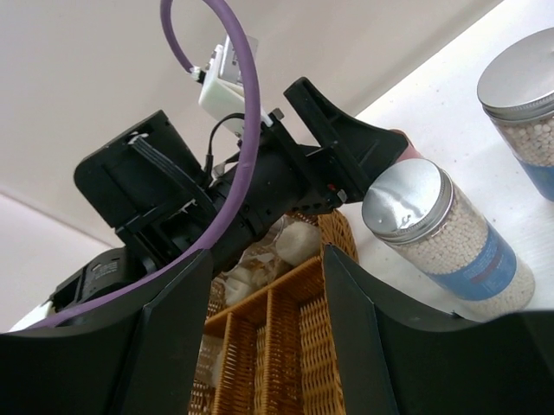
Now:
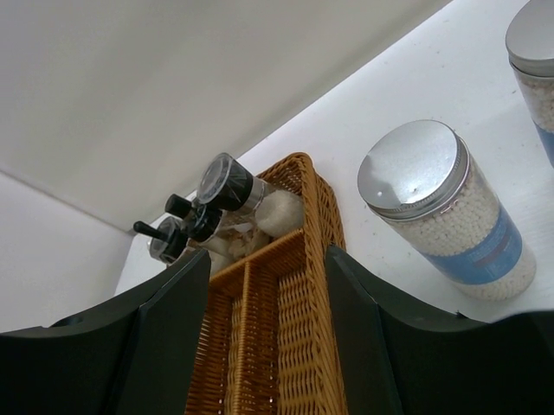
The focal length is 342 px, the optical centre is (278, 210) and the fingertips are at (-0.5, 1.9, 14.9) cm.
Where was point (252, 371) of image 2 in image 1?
[277, 391]
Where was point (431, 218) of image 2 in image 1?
[425, 240]
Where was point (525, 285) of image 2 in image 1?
[525, 301]
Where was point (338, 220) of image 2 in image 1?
[353, 247]
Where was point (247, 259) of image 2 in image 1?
[269, 287]
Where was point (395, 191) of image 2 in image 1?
[392, 218]
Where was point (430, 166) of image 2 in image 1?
[420, 197]
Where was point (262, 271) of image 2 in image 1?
[284, 298]
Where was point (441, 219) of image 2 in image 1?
[433, 240]
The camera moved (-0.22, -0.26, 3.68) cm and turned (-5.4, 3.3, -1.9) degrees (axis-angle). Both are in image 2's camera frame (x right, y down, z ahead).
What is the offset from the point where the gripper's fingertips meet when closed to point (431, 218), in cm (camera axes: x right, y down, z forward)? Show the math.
Match in image 1: (425, 240)
Lens distortion: small
Without the rotation = (425, 240) rotated by (5.4, -3.3, 1.9) degrees = (401, 212)
Shift in x = 401 − 431 = -30 px
Pixels from centre = 401 − 278 = 123 px
Depth = (focal length × move right − pixels from centre × move ahead) / shift = (342 × (-0.22) − 123 × 3.68) / (-30) = (-75.24 − 452.64) / (-30) = -527.88 / (-30) = 17.6 cm
Right of the camera = (x − centre x) × depth / focal length = (431 − 278) × 17.6 / 342 = 7.9 cm
Down from the camera = (y − centre y) × depth / focal length = (218 − 210) × 17.6 / 342 = 0.4 cm
Offset = (right, down, depth) − fingertips = (7.9, 0.4, 17.6) − (-0.5, 1.9, 14.9) = (8.4, -1.5, 2.7) cm
Between the fingers? no
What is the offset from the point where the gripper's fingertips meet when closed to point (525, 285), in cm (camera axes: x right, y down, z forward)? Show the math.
Match in image 1: (525, 301)
Lens distortion: small
Without the rotation = (525, 301) rotated by (5.4, -3.3, 1.9) degrees = (489, 272)
Shift in x = 489 − 525 = -36 px
Pixels from centre = 489 − 278 = 211 px
Depth = (focal length × move right − pixels from centre × move ahead) / shift = (342 × (-0.22) − 211 × 3.68) / (-36) = (-75.24 − 776.48) / (-36) = -851.72 / (-36) = 23.7 cm
Right of the camera ≈ 17.4 cm
Down from the camera ≈ 5.3 cm
Offset = (right, down, depth) − fingertips = (17.4, 5.3, 23.7) − (-0.5, 1.9, 14.9) = (17.9, 3.4, 8.8) cm
Between the fingers? no
